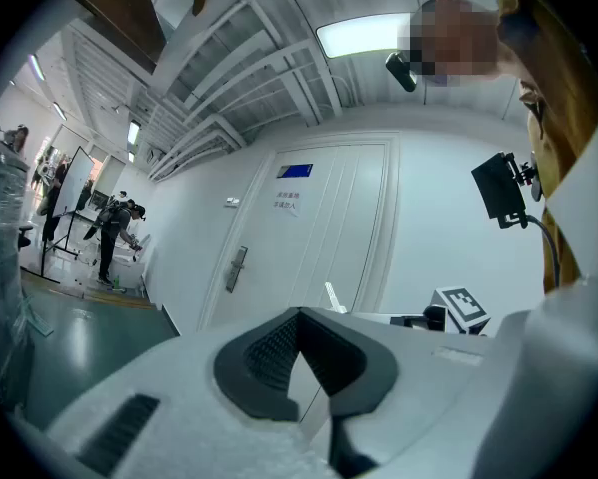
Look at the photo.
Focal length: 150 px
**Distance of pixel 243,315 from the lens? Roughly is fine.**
It's about 88 centimeters away.

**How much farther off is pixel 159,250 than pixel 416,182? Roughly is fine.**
Estimated 116 centimeters.

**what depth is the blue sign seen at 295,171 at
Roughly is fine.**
The depth is 104 centimeters.

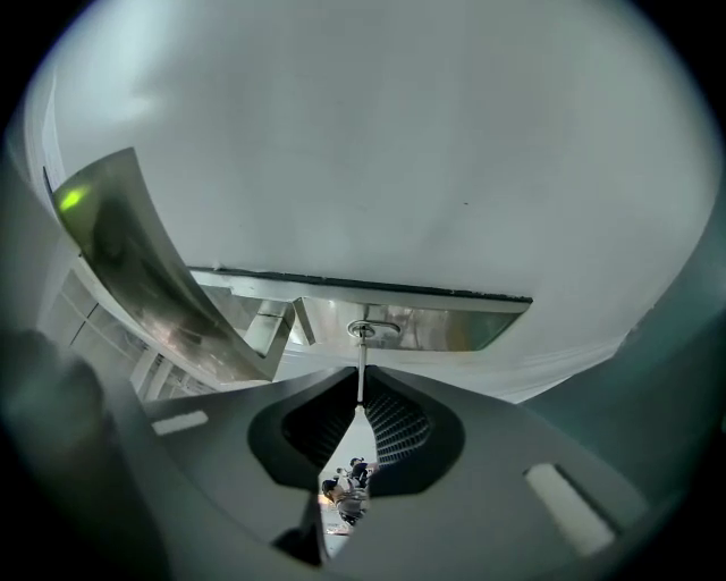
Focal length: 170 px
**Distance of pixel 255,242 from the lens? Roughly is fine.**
It's about 10 centimeters away.

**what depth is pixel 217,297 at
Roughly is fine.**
The depth is 13 centimeters.

